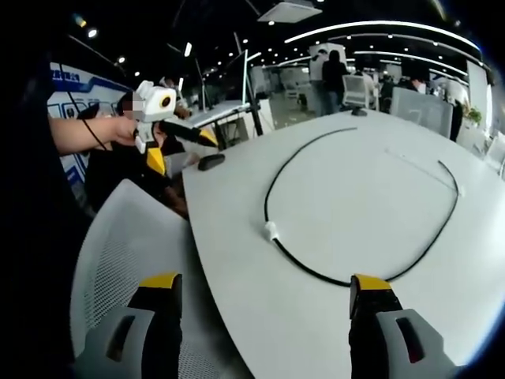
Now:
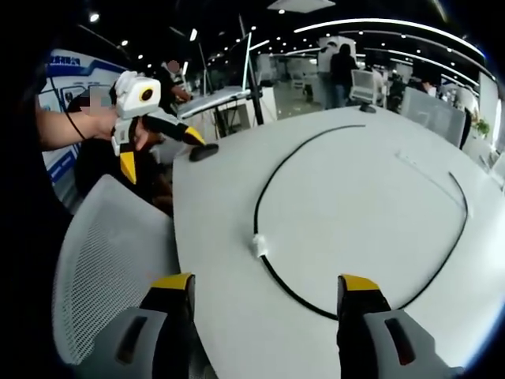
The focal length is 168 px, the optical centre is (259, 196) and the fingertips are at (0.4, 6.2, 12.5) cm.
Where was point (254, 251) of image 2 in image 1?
[267, 236]
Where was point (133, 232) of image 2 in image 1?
[154, 232]
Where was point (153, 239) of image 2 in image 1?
[172, 240]
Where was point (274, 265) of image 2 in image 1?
[285, 246]
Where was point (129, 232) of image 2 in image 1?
[150, 232]
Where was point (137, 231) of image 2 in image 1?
[157, 231]
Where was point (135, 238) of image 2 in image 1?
[155, 237]
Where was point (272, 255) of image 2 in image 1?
[284, 239]
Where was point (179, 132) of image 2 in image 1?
[194, 135]
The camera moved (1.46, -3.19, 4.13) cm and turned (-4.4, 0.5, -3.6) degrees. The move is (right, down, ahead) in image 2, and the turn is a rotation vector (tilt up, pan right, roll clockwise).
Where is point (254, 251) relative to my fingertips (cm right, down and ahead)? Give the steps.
Same point in image 1: (267, 236)
Lens distortion: small
Corrected for the turn = (267, 236) rotated by (4.4, -0.5, 3.6) degrees = (263, 223)
Shift in y = 223 - 251 = -28 px
Pixels from centre = 223 - 196 = 27 px
Depth = (focal length * move down - pixels from centre * move ahead) / shift = (168 * (-3.19) - 27 * 4.13) / (-28) = (-535.92 - 111.51) / (-28) = -647.43 / (-28) = 23.1 cm
Right of the camera ~ -0.7 cm
Down from the camera ~ 7.8 cm
Offset = (right, down, depth) - fingertips = (-0.7, 7.8, 23.1) - (0.4, 6.2, 12.5) = (-1.1, 1.6, 10.6) cm
Between the fingers? no
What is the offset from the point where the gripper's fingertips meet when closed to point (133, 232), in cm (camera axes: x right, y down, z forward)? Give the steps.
Same point in image 1: (154, 232)
Lens distortion: too large to triangulate
Depth ~ 23.4 cm
Right of the camera ~ -22.8 cm
Down from the camera ~ 6.5 cm
Offset = (right, down, depth) - fingertips = (-22.8, 6.5, 23.4) - (0.4, 6.2, 12.5) = (-23.2, 0.3, 10.9) cm
Between the fingers? no
